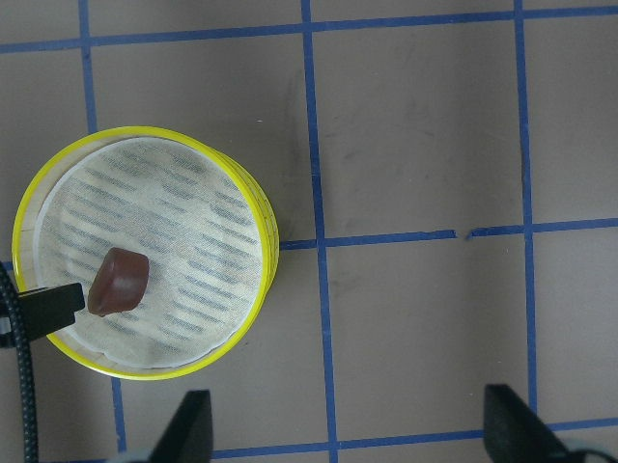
Prompt: What's the camera's distance to the surface at column 133, row 220? Answer in a sentence.
Response: The range from the camera to the surface at column 133, row 220 is 41.3 cm.

Prompt: Could you figure out which of the surface at column 115, row 286 and the surface at column 323, row 372 is farther away? Answer in a sentence.
Response: Checking the surface at column 115, row 286 against the surface at column 323, row 372, the farther from the camera turns out to be the surface at column 323, row 372.

Prompt: Distance of the surface at column 280, row 198 from the lens? Answer in a sentence.
Response: The camera sees the surface at column 280, row 198 at a depth of 50.0 cm.

Prompt: the depth at the surface at column 420, row 135? Answer in a sentence.
Response: The distance between the lens and the surface at column 420, row 135 is 50.0 cm.

